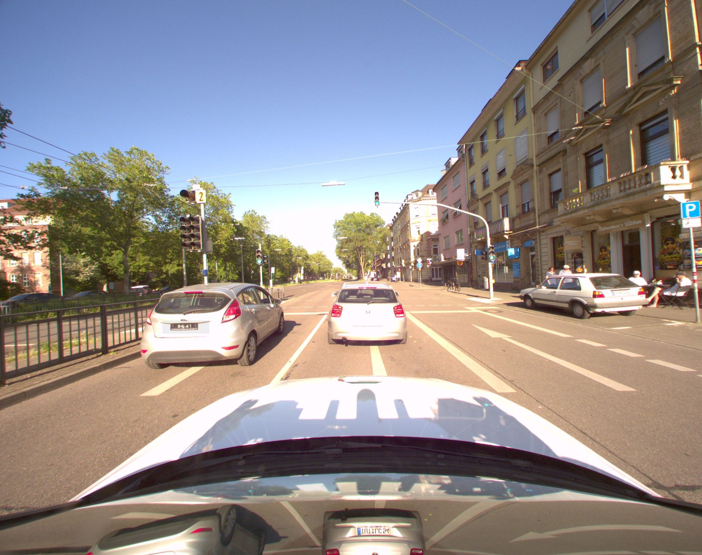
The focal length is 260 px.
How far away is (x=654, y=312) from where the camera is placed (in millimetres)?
8417

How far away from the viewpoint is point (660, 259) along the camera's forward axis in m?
10.1

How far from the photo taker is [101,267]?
48.3 metres

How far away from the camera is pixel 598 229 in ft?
39.3

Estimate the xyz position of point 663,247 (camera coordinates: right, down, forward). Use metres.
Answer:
(11.67, -1.05, 9.96)

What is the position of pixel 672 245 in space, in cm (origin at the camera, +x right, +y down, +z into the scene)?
(1166, -109, 969)

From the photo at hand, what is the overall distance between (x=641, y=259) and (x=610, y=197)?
271cm

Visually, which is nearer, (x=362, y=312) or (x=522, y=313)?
(x=362, y=312)

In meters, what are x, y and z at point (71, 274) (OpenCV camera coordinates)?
(-43.81, -0.17, 40.45)

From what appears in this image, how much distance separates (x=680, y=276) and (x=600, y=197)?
3995 mm

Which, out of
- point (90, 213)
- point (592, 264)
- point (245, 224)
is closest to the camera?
point (592, 264)

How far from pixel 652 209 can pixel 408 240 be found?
45.0 metres

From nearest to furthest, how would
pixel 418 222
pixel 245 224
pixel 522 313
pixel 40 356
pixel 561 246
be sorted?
pixel 40 356
pixel 522 313
pixel 561 246
pixel 418 222
pixel 245 224

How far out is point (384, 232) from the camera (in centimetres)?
6539

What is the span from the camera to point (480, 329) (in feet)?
23.8

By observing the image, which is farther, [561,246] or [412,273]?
[412,273]

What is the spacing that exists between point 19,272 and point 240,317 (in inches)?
3170

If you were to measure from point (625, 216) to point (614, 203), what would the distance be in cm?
119

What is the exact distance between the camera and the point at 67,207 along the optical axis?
23143mm

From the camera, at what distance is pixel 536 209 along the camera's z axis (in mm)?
16250

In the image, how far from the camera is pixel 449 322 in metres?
8.49

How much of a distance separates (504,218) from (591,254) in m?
6.61

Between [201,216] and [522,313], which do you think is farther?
[522,313]
